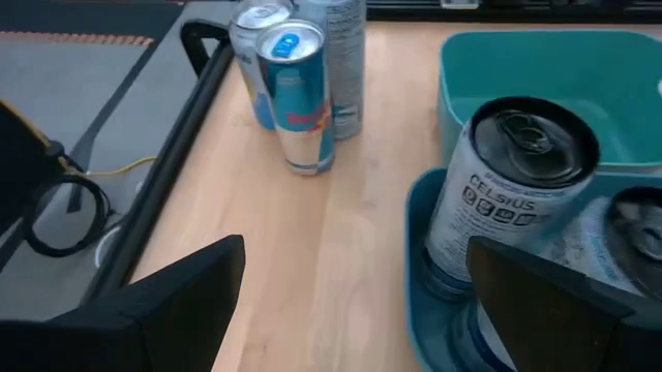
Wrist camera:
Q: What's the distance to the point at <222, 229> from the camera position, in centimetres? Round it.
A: ~31 cm
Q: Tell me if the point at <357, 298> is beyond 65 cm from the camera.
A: no
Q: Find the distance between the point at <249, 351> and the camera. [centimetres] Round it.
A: ~25 cm
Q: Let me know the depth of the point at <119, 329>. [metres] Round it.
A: ~0.05 m
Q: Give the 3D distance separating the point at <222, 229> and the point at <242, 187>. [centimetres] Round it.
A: ~5 cm
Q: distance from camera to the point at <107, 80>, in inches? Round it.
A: ~72 in
